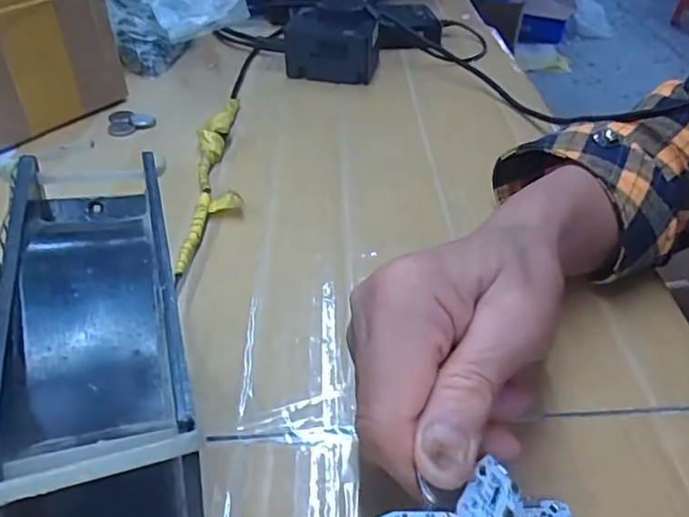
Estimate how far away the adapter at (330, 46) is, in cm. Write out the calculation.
Endpoints: (283, 38), (377, 38)
Real size ≈ 8.5 cm
Size in the image = 377 − 283 = 94 px
Focal length ≈ 570 px
Distance = focal length × real size ÷ size in the image = 570 × 8.5 ÷ 94 = 51.5 cm
